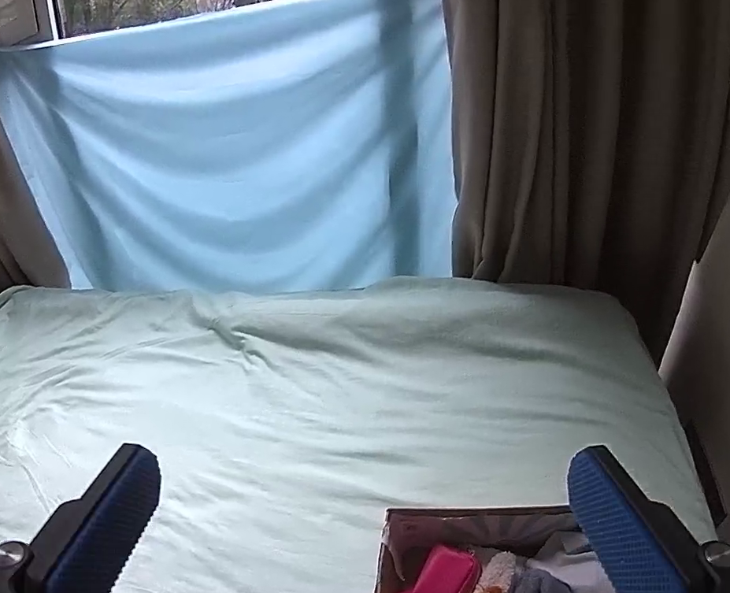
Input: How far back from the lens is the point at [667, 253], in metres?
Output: 0.892
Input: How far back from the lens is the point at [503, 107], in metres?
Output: 0.752
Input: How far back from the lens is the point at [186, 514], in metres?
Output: 0.618
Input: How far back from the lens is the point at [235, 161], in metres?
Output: 1.116
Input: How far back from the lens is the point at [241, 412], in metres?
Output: 0.778
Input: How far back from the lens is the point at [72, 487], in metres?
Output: 0.647
